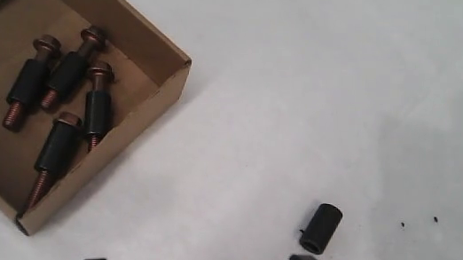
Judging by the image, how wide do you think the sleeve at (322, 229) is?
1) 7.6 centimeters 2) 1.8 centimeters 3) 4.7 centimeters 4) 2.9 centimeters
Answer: 2
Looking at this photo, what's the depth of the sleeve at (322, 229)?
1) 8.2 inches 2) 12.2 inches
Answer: 2
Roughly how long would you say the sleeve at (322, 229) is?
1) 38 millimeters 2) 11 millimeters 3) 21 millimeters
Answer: 1
